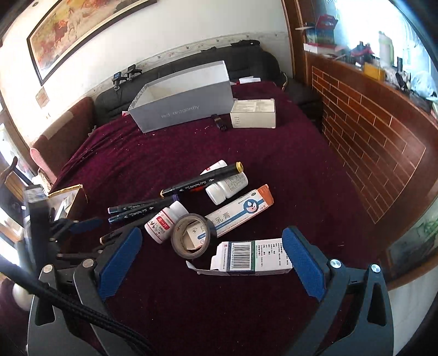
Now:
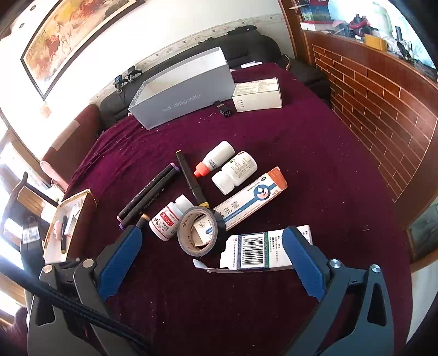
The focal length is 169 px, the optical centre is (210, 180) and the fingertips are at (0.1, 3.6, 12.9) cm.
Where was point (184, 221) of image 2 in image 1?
[178, 226]
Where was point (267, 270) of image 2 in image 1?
[252, 274]
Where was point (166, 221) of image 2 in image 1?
[163, 225]
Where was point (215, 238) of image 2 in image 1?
[207, 243]
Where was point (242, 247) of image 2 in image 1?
[232, 252]
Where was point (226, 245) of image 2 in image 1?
[217, 250]
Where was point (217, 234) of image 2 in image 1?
[209, 239]
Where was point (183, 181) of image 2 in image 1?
[178, 189]
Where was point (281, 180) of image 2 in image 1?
[268, 196]
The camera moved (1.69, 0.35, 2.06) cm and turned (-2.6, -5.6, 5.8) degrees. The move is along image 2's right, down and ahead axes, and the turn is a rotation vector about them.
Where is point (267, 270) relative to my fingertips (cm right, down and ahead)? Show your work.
Match in image 1: (252, 274)
Lens distortion: large, but it mostly cancels out here
Corrected for the turn = (252, 274) rotated by (2.6, 5.6, -5.8) degrees = (278, 261)
Shift in x = 278 - 267 = 11 px
Pixels from centre = 278 - 210 = 68 px
Depth = (focal length * move right - pixels from centre * move ahead) / shift = (169 * 1.69 - 68 * 2.06) / 11 = (285.61 - 140.08) / 11 = 145.53 / 11 = 13.2 cm
Right of the camera ≈ 5.2 cm
Down from the camera ≈ 8.2 cm
From the fingertips = (right, down, depth) - fingertips = (5.2, 8.2, 13.2) - (0.1, 3.6, 12.9) = (5.1, 4.6, 0.3) cm
Would closing now pinch that exact spot? no
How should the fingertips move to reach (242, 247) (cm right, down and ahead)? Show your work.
Match in image 1: (232, 252)
Lens distortion: small
Corrected for the turn = (232, 252) rotated by (2.6, 5.6, -5.8) degrees = (255, 241)
Shift in x = 255 - 242 = 13 px
Pixels from centre = 255 - 210 = 45 px
Depth = (focal length * move right - pixels from centre * move ahead) / shift = (169 * 1.69 - 45 * 2.06) / 13 = (285.61 - 92.7) / 13 = 192.91 / 13 = 14.8 cm
Right of the camera ≈ 3.0 cm
Down from the camera ≈ 6.3 cm
From the fingertips = (right, down, depth) - fingertips = (3.0, 6.3, 14.8) - (0.1, 3.6, 12.9) = (2.9, 2.7, 1.9) cm
Would closing now pinch that exact spot? no
